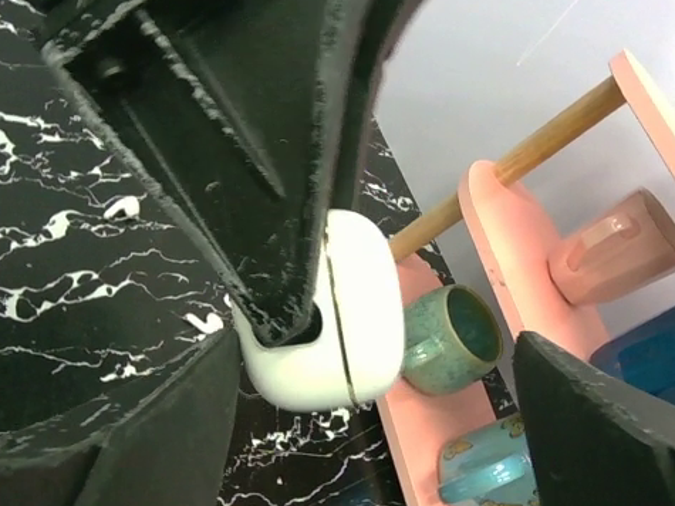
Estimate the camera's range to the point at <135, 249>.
It's about 19.0 inches away.

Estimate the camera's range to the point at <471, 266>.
It's about 31.3 inches away.

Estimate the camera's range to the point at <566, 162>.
It's about 27.0 inches away.

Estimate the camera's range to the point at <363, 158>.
It's about 6.4 inches away.

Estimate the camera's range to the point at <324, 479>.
It's about 19.0 inches away.

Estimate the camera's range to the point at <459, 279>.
It's about 31.6 inches away.

